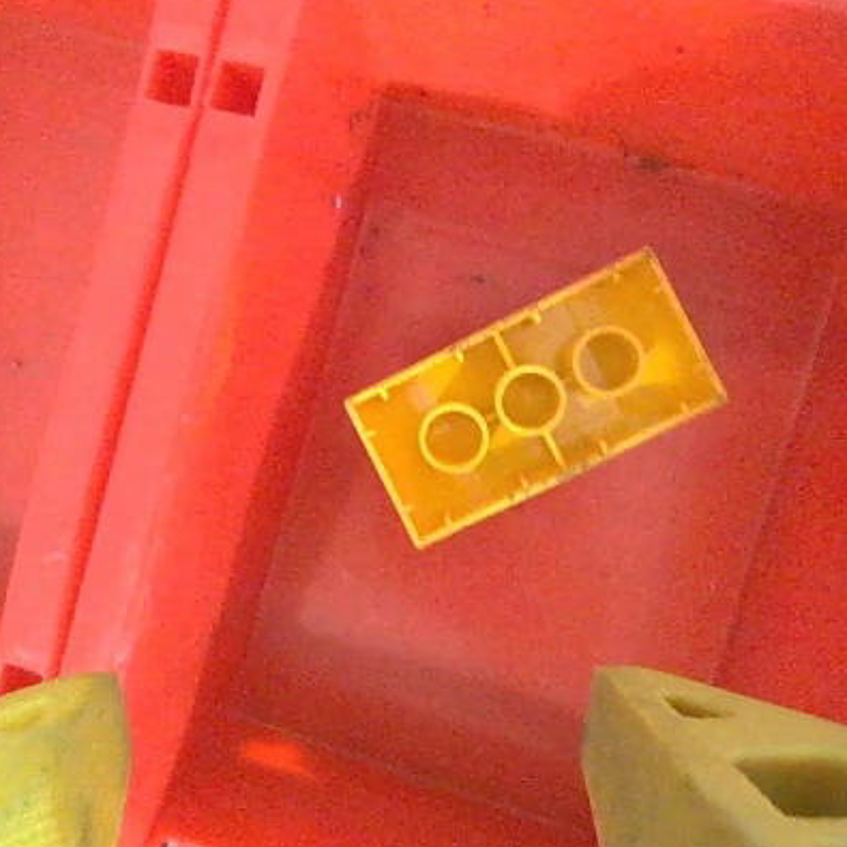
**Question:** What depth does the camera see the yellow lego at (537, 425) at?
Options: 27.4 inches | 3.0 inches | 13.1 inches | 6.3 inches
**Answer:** 6.3 inches

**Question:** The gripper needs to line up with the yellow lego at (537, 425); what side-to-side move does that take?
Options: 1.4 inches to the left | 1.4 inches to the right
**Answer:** 1.4 inches to the right

